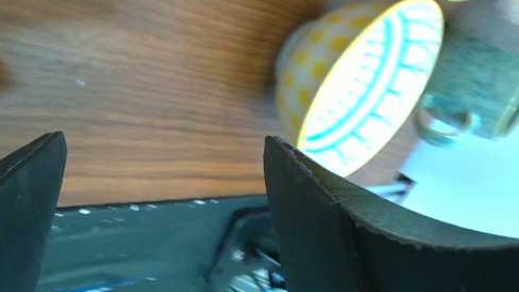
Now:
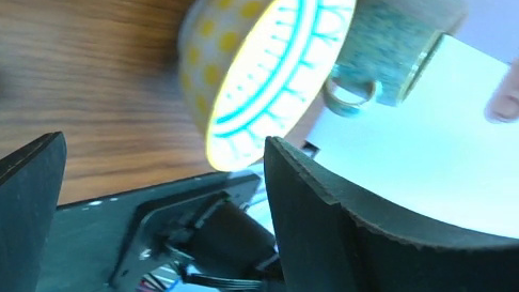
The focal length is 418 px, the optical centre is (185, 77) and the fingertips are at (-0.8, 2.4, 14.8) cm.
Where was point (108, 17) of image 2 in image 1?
[221, 48]
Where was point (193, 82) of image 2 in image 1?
[288, 103]
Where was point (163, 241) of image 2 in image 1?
[254, 246]
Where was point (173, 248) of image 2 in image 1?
[264, 254]
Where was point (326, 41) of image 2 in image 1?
[412, 71]
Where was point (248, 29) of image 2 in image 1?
[334, 60]
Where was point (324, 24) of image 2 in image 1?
[410, 56]
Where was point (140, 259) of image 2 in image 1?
[233, 260]
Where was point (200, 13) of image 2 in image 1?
[295, 45]
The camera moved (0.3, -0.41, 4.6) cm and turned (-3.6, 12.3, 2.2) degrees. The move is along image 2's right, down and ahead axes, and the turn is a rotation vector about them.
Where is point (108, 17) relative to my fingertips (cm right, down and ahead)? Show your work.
Same point in image 1: (221, 48)
Lens distortion: small
With the camera's turn undone = (221, 48) rotated by (3.6, -12.3, -2.2) degrees = (129, 22)
Parallax in x = 129 - 108 = 21 px
Pixels from centre = 129 - 185 = -56 px
Depth = (focal length * move right - pixels from centre * move ahead) / parallax = (418 * 0.3 - (-56) * 4.6) / 21 = (125.4 - (-257.6)) / 21 = 383 / 21 = 18.2 cm
Right of the camera = (x - centre x) * depth / focal length = (108 - 185) * 18.2 / 418 = -3.4 cm
Down from the camera = (y - centre y) * depth / focal length = (17 - 77) * 18.2 / 418 = -2.6 cm
From the fingertips = (right, down, depth) - fingertips = (-3.4, -2.6, 18.2) - (-0.8, 2.4, 14.8) = (-2.6, -5.0, 3.4) cm
Between the fingers? no
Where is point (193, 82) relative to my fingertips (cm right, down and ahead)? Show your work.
Same point in image 1: (288, 103)
Lens distortion: small
With the camera's turn undone = (288, 103) rotated by (3.6, -12.3, -2.2) degrees = (197, 74)
Parallax in y = 74 - 82 = -8 px, too small to triangulate
Depth by eye ~ 19.3 cm
Right of the camera = (x - centre x) * depth / focal length = (193 - 185) * 19.3 / 418 = 0.4 cm
Down from the camera = (y - centre y) * depth / focal length = (82 - 77) * 19.3 / 418 = 0.2 cm
From the fingertips = (right, down, depth) - fingertips = (0.4, 0.2, 19.3) - (-0.8, 2.4, 14.8) = (1.2, -2.2, 4.5) cm
Between the fingers? no
